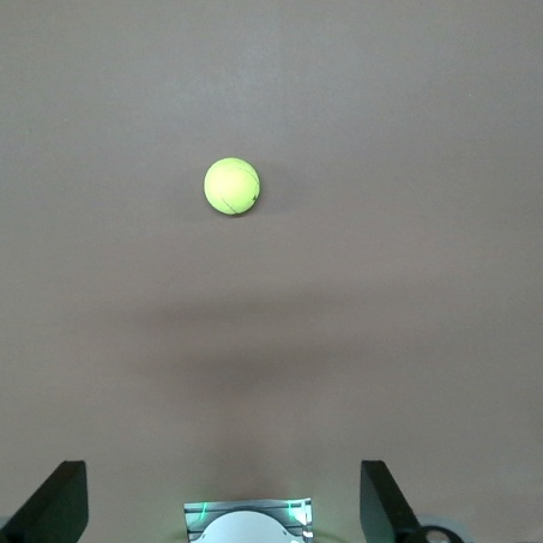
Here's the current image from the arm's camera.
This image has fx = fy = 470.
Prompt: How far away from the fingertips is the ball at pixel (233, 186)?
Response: 41.4 centimeters

